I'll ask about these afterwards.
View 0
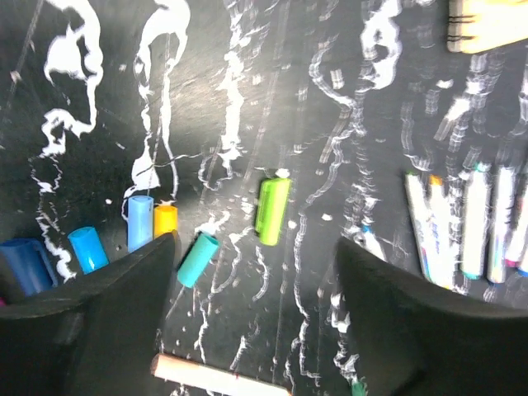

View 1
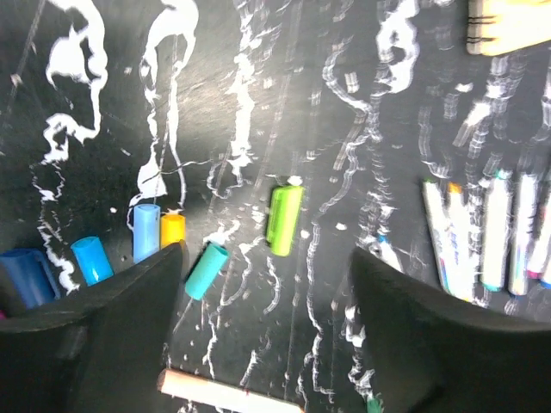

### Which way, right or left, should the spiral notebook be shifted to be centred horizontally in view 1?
Left

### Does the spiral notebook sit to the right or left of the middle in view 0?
Right

